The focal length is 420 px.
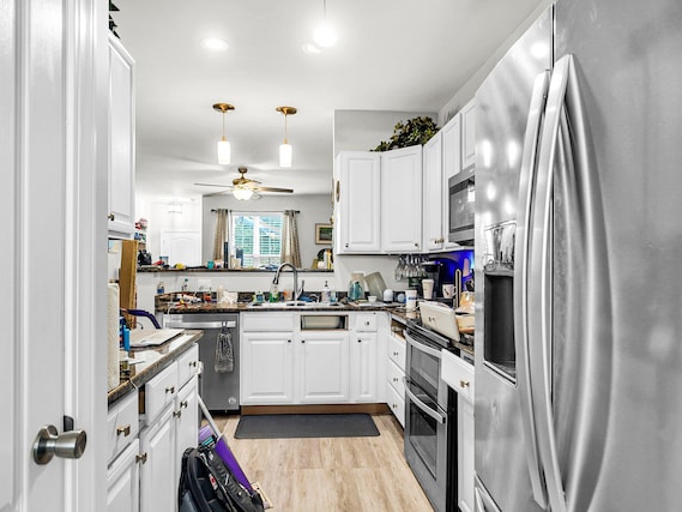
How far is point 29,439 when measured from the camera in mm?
668

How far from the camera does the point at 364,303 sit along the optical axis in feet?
12.6

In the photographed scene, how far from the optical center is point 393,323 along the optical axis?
3400 millimetres

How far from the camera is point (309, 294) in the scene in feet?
13.8

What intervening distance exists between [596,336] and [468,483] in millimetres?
1360

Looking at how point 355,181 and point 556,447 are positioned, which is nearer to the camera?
point 556,447

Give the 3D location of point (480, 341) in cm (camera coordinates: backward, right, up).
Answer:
(-121, 39, -24)

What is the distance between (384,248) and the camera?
12.5ft

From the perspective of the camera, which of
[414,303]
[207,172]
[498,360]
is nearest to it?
[498,360]

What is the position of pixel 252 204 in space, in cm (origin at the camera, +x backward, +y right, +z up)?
(-934, -199, 115)

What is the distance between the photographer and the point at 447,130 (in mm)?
3006

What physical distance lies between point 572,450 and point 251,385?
3086 mm

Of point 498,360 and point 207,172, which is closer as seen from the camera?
point 498,360

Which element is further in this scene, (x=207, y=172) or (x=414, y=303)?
(x=207, y=172)

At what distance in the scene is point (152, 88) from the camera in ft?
11.9

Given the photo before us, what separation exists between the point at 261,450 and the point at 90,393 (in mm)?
2233

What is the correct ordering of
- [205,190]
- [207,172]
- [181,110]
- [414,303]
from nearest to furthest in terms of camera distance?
[414,303], [181,110], [207,172], [205,190]

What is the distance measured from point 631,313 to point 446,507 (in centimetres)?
165

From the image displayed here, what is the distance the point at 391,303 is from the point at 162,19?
2731 millimetres

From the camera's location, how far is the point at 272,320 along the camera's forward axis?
3.52 meters

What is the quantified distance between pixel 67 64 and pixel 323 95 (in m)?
3.16

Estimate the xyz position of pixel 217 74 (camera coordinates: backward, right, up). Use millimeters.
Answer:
(-3354, -994, 1452)

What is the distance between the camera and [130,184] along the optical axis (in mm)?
1600
